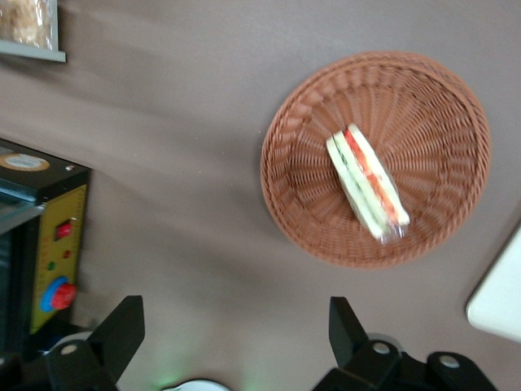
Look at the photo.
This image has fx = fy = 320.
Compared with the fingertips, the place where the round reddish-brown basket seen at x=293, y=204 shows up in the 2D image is higher.
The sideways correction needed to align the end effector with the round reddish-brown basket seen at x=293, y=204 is 0.060 metres right.
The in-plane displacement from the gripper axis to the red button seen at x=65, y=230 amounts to 0.287 metres left and 0.046 metres down.
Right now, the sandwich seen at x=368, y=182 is 0.276 metres from the gripper tips.
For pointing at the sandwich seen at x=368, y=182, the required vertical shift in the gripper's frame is up.
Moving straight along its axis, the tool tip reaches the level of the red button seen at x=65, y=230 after 0.313 metres.
